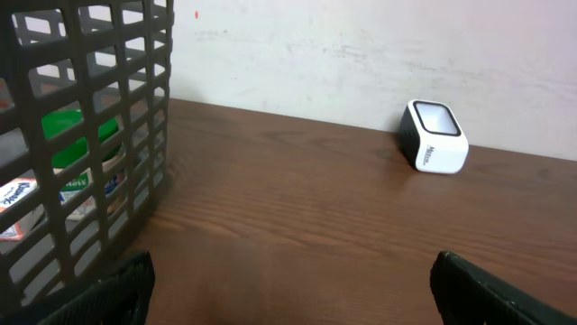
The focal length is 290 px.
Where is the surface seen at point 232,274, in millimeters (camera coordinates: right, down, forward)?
(-54, 104, 272)

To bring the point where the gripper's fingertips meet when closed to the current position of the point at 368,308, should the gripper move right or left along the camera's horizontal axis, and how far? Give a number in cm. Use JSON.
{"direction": "right", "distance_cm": 7.2}

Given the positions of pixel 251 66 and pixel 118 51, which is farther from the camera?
pixel 251 66

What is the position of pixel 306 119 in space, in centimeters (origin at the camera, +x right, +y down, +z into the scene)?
(3.4, -8.9, 60.7)

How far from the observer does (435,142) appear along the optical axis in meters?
0.46

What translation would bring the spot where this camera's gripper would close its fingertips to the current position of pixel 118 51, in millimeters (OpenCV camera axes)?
(-108, -105, 90)

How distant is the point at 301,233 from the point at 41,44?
10.69 inches

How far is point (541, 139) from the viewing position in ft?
2.03

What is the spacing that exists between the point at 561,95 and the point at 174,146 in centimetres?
72.7

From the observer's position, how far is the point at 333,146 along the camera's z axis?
523mm

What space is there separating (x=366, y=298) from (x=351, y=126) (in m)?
0.40

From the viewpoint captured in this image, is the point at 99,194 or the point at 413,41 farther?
the point at 413,41

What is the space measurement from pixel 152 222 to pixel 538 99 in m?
0.72

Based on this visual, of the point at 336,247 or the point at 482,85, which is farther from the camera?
the point at 482,85

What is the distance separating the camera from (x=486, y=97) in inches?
22.58

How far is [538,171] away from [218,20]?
673 mm

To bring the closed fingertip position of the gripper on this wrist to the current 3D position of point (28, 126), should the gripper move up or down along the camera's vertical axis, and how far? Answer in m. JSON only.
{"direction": "up", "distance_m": 0.050}

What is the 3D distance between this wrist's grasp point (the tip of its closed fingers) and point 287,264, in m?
0.21

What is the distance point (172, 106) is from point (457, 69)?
1.792 ft

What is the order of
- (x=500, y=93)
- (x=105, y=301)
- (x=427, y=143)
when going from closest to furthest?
(x=105, y=301) → (x=427, y=143) → (x=500, y=93)

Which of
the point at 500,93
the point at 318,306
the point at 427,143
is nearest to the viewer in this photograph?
the point at 318,306

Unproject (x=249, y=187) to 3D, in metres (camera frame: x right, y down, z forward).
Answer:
(-0.054, 0.032, 0.387)

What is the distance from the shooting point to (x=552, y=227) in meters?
0.41

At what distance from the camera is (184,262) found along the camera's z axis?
0.902ft

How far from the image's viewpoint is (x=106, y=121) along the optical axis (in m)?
0.21

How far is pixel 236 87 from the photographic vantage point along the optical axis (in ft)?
1.93

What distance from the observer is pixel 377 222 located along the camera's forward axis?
367 millimetres
